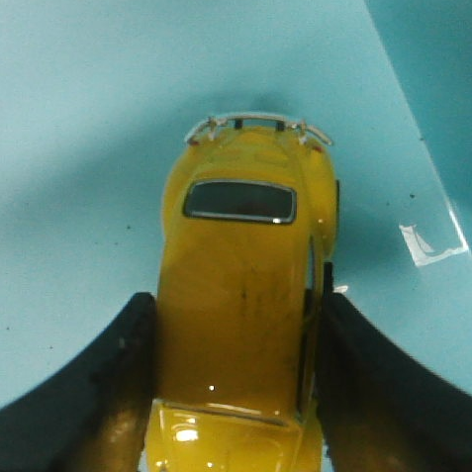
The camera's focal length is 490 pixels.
What is the distance that the fingertips are from the blue box at (x=39, y=145) in centimeters? Tell me briefly.
My estimate: 10.3 cm.

What is the distance that the fingertips are from the yellow beetle at (x=240, y=295) in centimeters? Tell me briefly.
My estimate: 2.3 cm.

